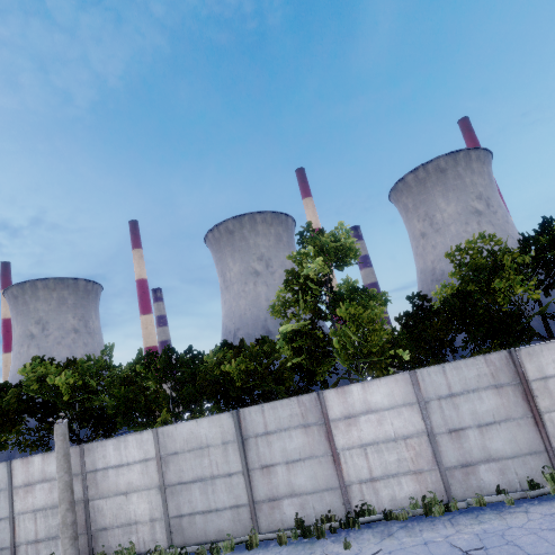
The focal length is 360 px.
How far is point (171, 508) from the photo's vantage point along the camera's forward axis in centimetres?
1135

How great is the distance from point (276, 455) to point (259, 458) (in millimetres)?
568

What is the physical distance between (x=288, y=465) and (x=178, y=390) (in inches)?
426

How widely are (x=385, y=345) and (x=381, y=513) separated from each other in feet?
17.0

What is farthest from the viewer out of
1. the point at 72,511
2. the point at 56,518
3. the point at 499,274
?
the point at 499,274

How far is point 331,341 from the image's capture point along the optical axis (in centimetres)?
1491

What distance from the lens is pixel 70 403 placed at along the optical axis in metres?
18.2

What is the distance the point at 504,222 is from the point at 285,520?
8515cm

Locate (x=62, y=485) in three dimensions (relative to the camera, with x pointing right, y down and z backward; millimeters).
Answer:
(-6806, 6646, -11119)

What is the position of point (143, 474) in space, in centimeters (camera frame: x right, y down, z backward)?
(-449, 667, -1179)

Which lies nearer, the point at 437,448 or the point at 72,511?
the point at 437,448

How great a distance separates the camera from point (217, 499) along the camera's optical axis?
36.5 feet

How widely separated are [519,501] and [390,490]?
3.25 metres

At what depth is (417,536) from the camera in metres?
8.50

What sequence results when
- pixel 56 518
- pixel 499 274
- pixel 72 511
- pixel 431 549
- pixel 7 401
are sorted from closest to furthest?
1. pixel 431 549
2. pixel 72 511
3. pixel 56 518
4. pixel 7 401
5. pixel 499 274

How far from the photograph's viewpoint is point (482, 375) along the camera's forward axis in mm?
10468

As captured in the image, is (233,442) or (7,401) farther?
(7,401)

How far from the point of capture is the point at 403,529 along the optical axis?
8985mm

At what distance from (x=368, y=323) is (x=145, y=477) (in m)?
9.26

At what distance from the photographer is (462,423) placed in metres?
10.3

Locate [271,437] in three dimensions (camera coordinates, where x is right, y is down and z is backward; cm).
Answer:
(-18, 521, -1137)

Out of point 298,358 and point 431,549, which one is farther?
point 298,358

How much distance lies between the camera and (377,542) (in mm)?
8656
